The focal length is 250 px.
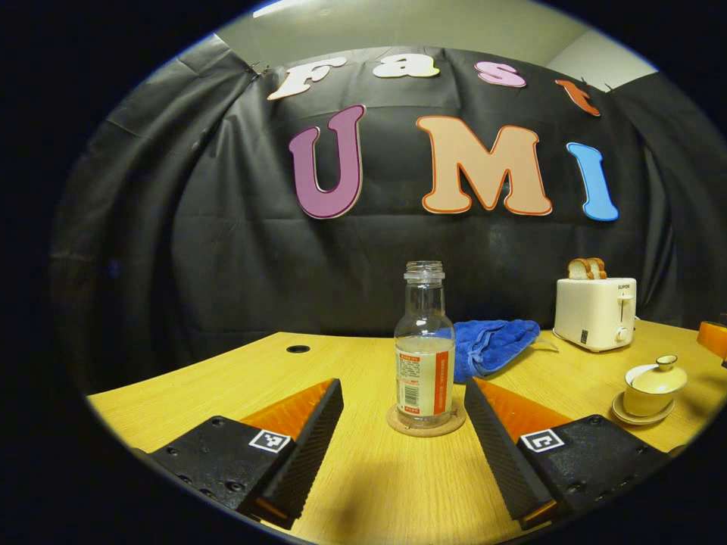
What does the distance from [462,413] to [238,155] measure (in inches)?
34.54

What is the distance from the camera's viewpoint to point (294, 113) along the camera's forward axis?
58.2 centimetres

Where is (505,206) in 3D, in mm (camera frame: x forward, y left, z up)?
(468, -319, 178)

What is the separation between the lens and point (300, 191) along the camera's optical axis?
22.80 inches

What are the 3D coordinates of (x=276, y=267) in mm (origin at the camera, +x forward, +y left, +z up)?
(605, 230, 15)

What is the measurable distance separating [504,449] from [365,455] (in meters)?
0.17

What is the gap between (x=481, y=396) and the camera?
105 millimetres

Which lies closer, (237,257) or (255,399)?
(255,399)

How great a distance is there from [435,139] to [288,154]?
0.40 metres

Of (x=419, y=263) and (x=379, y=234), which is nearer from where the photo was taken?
(x=419, y=263)

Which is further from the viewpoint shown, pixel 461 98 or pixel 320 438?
pixel 461 98

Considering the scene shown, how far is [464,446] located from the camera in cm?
16.0

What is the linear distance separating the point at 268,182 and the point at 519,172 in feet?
2.15

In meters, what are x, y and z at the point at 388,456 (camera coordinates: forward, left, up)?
(0.162, -0.013, -0.193)

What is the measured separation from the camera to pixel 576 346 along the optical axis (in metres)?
0.33

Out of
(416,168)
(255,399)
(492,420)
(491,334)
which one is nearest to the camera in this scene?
(492,420)

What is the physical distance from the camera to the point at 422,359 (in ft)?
0.64

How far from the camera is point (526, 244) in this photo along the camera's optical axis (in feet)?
1.53

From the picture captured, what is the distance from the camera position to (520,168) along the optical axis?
1.464 feet

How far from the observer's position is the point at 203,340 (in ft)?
2.08

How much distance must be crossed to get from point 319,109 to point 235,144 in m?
0.30

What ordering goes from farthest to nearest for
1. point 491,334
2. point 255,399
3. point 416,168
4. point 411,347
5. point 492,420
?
1. point 416,168
2. point 491,334
3. point 255,399
4. point 411,347
5. point 492,420

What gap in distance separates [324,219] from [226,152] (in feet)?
1.55
